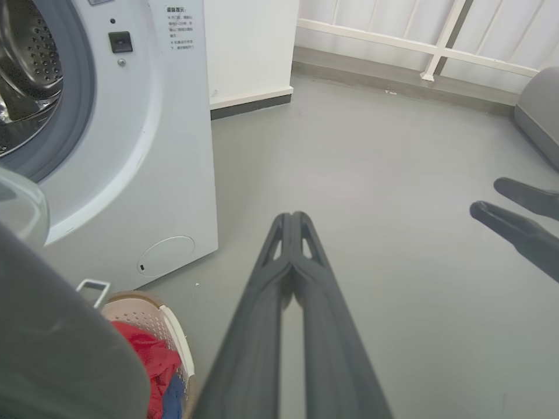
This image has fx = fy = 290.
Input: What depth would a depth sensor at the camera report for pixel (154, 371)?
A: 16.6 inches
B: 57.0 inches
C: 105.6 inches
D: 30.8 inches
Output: A
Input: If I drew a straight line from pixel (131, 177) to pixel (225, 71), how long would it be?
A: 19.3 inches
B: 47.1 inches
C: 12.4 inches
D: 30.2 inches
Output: D
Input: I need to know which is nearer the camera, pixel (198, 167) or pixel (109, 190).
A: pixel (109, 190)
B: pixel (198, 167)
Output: A
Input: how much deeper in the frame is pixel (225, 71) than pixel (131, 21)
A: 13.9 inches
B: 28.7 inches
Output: B
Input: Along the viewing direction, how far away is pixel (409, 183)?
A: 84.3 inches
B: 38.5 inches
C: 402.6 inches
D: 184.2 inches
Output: B
